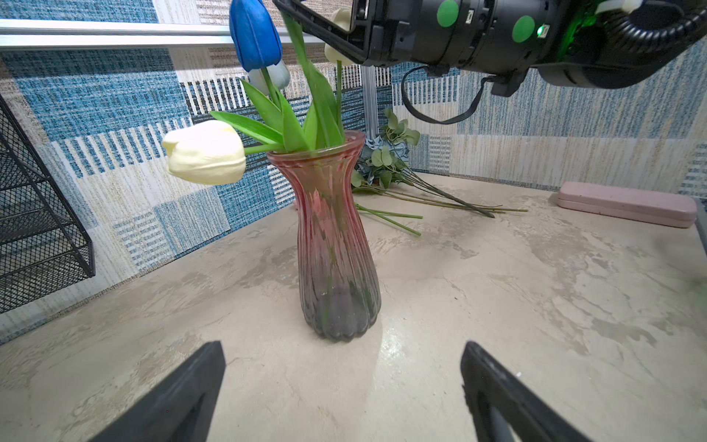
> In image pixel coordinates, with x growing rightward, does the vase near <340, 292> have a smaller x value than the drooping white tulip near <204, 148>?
No
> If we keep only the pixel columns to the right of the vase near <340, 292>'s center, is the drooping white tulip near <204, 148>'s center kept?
No
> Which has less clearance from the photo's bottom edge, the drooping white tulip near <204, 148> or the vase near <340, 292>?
The vase
